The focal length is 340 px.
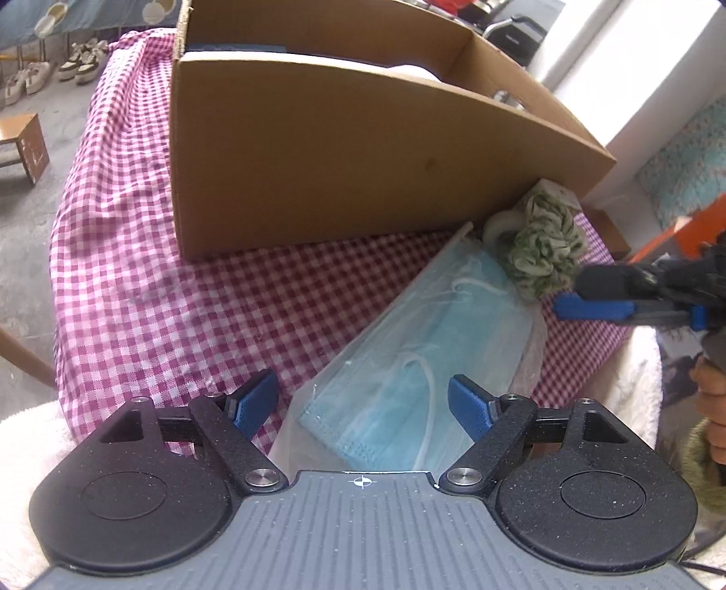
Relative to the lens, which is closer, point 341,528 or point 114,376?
point 341,528

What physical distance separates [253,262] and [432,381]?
117 millimetres

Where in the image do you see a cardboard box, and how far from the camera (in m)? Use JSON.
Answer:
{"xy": [340, 159], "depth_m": 0.145}

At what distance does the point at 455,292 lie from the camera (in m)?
0.213

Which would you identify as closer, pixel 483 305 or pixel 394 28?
pixel 483 305

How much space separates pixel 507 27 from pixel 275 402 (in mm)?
1359

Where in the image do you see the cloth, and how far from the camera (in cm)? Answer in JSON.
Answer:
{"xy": [136, 272], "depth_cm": 15.0}

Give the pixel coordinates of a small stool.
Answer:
[23,145]

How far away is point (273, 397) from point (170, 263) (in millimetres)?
93

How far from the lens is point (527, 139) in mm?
177

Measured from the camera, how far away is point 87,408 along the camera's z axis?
4.12 inches

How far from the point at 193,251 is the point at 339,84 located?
108 millimetres

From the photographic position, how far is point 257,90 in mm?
97

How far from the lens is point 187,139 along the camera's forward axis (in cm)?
10.1

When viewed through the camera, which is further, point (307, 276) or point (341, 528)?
point (307, 276)

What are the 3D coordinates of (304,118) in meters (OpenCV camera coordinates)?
(-0.023, -0.069, 0.116)

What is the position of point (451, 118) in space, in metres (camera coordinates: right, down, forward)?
(0.042, -0.087, 0.144)

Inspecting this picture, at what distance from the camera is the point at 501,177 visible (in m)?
0.206

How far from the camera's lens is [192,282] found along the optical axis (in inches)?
6.27

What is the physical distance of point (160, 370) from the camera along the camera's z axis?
0.435 ft
